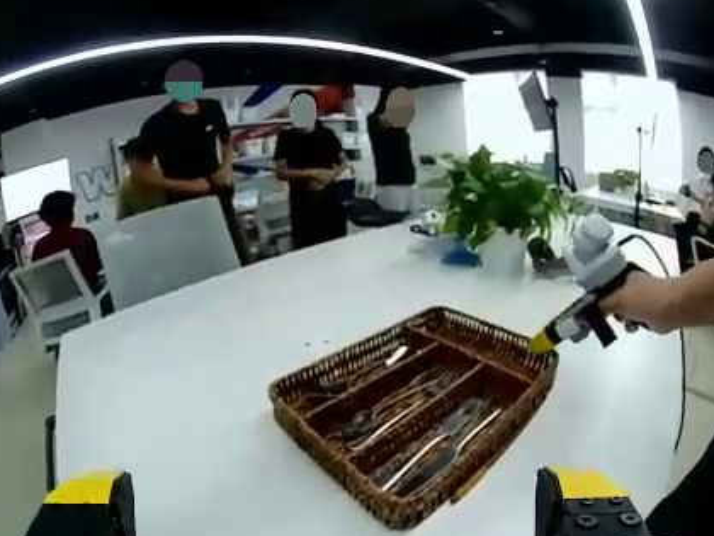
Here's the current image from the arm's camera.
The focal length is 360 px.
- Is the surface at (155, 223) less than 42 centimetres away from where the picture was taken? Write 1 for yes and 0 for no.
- 0
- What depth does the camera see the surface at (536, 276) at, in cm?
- I'd estimate 89.3 centimetres.
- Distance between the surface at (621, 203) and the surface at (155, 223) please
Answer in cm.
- The distance is about 344.7 centimetres.
